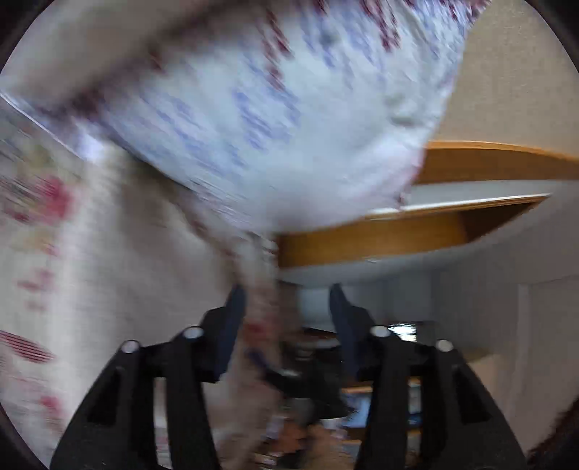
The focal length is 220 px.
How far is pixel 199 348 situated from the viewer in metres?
0.07

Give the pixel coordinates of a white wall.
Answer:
(488, 307)

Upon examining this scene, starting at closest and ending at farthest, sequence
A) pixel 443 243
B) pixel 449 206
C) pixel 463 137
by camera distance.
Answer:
pixel 463 137, pixel 449 206, pixel 443 243

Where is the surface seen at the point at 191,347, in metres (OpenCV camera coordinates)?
(-0.035, 0.040, 0.068)

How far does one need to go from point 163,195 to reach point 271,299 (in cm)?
38.3

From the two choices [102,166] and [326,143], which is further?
[326,143]

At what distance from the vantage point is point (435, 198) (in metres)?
0.68

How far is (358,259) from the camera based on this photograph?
1.90 meters

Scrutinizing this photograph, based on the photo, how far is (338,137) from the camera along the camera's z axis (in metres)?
0.19

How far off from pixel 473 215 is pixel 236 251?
2.06 meters

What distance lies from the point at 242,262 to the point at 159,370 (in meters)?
0.34

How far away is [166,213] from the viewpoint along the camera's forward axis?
21.9 cm

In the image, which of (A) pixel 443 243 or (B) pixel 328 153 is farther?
(A) pixel 443 243

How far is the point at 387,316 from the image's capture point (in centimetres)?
304.6

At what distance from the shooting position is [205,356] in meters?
0.07

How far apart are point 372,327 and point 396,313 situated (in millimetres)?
3511

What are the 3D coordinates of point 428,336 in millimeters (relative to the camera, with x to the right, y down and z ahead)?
(2142, 1508, 2655)

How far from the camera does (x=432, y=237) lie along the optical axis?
169.9 centimetres
